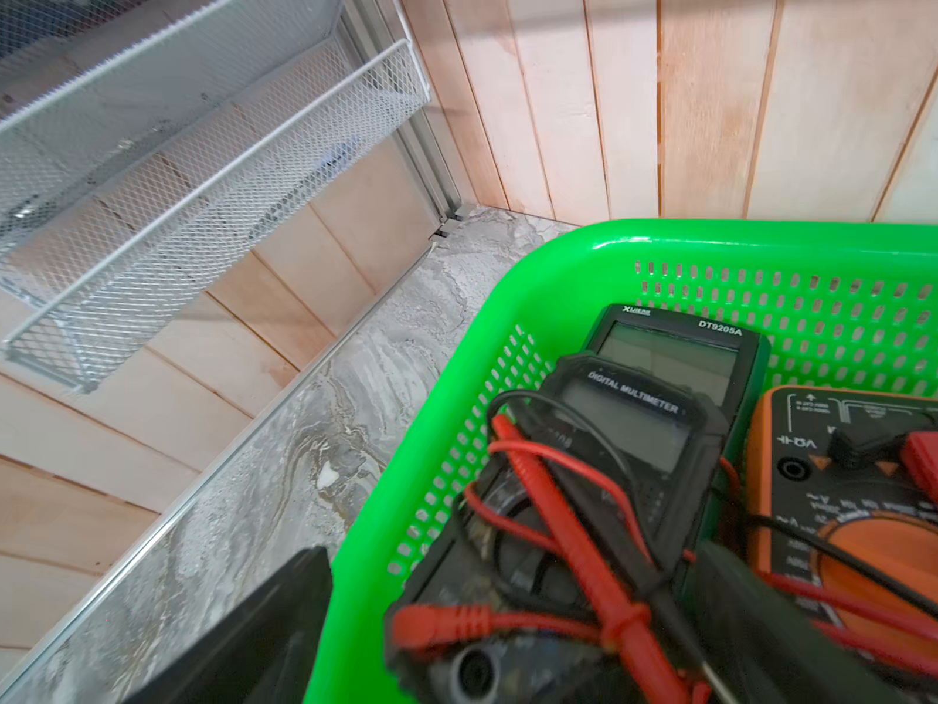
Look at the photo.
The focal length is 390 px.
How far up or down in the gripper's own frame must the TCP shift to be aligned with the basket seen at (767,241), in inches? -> up by 1.9 in
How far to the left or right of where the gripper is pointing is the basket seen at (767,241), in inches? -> right by 4.5 in
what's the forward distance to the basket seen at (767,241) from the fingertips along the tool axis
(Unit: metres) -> about 0.121 m
